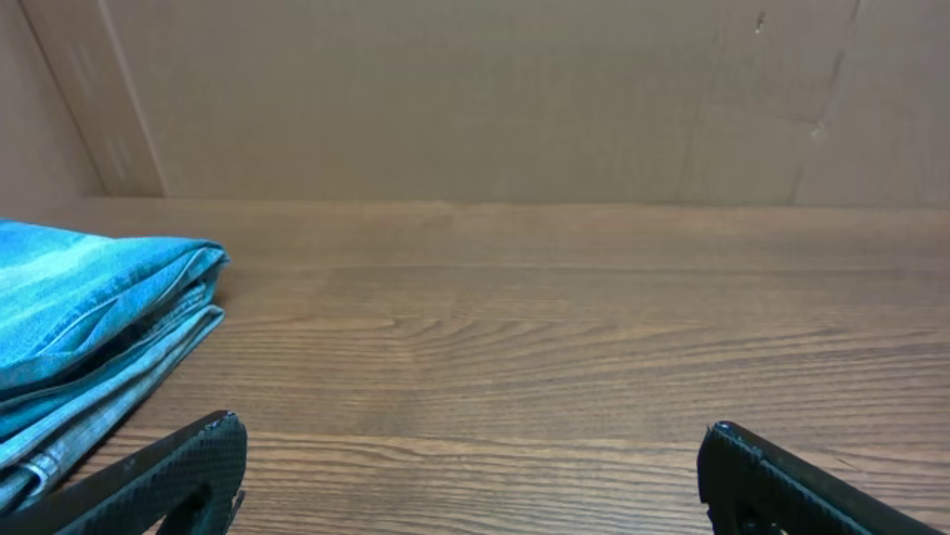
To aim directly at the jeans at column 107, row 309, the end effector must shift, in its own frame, down.
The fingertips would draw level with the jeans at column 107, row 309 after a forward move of 18.1 centimeters.
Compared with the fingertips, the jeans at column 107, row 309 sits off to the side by 22.7 centimeters left.
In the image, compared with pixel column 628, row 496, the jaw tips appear higher.
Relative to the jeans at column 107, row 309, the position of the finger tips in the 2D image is lower.
